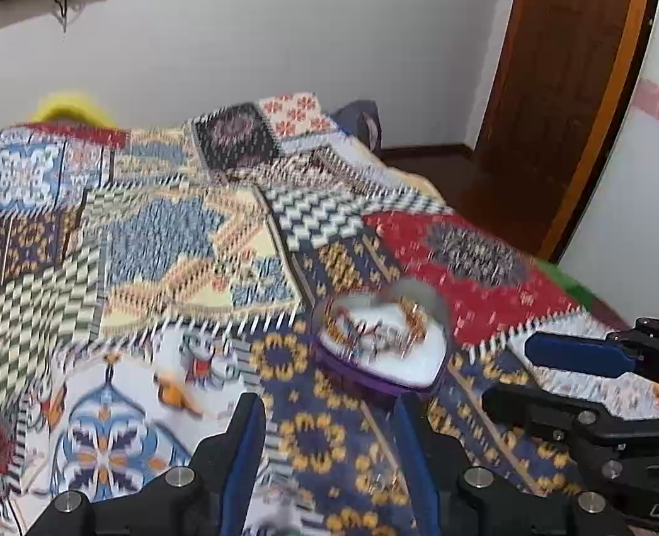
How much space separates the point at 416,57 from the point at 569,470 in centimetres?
187.5

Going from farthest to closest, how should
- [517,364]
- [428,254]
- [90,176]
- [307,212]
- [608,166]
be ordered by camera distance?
[608,166], [90,176], [307,212], [428,254], [517,364]

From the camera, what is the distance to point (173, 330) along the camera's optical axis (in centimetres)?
25.3

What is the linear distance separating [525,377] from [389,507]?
13.9cm

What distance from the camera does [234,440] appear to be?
3.53 inches

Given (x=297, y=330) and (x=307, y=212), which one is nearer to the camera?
(x=297, y=330)

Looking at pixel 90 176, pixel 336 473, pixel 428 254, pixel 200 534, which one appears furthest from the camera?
pixel 90 176

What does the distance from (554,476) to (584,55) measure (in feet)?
6.169

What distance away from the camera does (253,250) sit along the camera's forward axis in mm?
350

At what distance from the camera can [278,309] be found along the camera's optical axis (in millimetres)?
307

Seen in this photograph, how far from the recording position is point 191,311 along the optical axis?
0.278 metres

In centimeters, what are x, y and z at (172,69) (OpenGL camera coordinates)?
(-55.4, 72.2, -117.2)

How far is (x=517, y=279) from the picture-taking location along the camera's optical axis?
13.49 inches

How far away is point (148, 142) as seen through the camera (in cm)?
67.1

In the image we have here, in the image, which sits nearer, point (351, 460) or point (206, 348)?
point (351, 460)

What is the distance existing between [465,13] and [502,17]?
25.5cm

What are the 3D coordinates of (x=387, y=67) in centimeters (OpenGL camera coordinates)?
(26.4, 93.6, -161.2)

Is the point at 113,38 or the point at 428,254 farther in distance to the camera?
the point at 113,38

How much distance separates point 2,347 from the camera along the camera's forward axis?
0.274 m

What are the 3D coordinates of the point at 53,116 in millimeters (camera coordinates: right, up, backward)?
(-934, 543, -1001)

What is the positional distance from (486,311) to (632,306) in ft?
3.388

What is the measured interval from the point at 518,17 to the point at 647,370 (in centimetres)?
214.4

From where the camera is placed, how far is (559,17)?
52.70 inches
